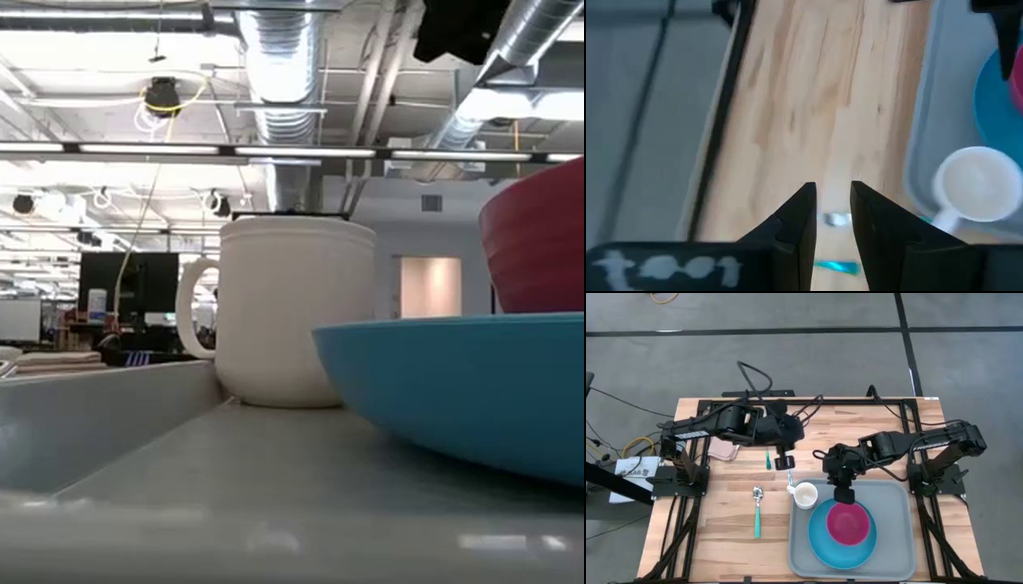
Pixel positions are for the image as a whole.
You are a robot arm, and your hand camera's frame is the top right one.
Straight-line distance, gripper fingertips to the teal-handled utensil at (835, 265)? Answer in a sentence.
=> From the end effector fingertips to the teal-handled utensil at (835, 265) it is 347 mm.
